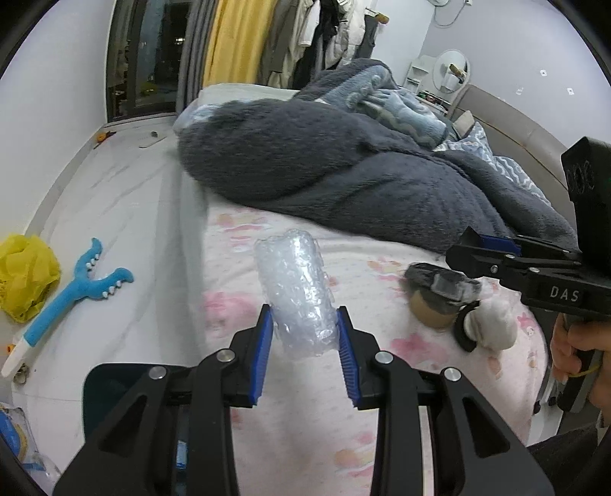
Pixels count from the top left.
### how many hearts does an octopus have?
an octopus has three hearts.

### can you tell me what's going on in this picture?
a gripper is holding something wrapped in bubble wrap over a bed, with another hand-held gripper reaching in from the right.

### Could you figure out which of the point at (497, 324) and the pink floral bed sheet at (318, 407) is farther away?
The point at (497, 324), I'd say.

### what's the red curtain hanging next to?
the curtain is actually yellow, and it's next to a grey one and some hanging clothes.

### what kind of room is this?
it looks like a bedroom with a shiny pale marble-look floor.

